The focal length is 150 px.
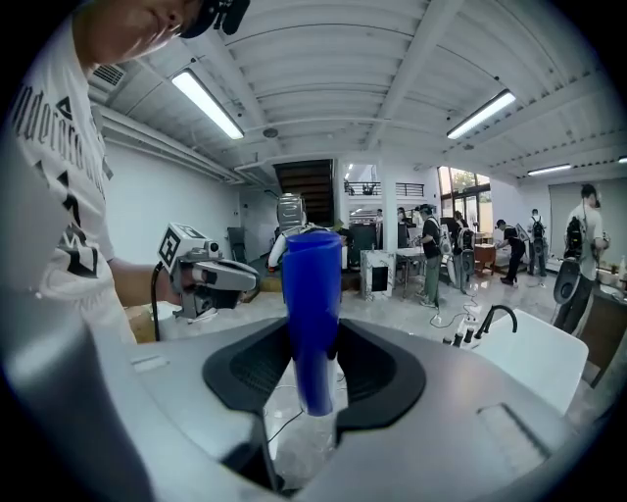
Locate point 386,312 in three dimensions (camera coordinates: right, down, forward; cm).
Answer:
(102.7, 94.3, 195.2)

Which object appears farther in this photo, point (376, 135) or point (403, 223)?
point (403, 223)

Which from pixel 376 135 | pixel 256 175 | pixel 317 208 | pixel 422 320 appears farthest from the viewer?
pixel 317 208

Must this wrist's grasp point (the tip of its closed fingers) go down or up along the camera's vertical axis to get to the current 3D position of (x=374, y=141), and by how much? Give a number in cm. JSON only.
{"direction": "up", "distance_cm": 187.0}

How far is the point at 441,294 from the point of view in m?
2.18

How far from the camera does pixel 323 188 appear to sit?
142.38 inches

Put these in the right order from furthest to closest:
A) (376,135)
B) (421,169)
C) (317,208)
1. (421,169)
2. (317,208)
3. (376,135)

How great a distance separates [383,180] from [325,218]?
7.000 feet

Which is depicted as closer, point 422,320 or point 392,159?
point 422,320

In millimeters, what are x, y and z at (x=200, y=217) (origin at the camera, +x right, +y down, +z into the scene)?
(-2291, -608, 2461)

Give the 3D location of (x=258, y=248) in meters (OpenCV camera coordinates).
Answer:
(-2.009, 0.022, 4.916)

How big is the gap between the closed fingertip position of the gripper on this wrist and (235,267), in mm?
190

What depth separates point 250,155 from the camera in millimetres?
2615

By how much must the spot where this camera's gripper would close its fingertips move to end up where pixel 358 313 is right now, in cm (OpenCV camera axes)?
(61.8, 90.3, 191.4)

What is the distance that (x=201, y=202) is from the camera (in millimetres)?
2474

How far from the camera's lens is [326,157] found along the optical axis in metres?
2.63

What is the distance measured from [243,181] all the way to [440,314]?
15.595ft

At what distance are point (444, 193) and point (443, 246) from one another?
7230 mm

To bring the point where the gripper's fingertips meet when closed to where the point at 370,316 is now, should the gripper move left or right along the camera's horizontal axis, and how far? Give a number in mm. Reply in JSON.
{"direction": "right", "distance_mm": 775}

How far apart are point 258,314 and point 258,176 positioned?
318.6 centimetres

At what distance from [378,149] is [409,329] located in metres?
3.06

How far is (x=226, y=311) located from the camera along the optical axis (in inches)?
83.35

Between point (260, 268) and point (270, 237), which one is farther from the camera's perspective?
point (270, 237)

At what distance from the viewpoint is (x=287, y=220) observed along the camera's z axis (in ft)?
9.93

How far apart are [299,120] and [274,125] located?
32.5cm

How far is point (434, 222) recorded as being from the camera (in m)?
1.81

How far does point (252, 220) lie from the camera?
4559 mm
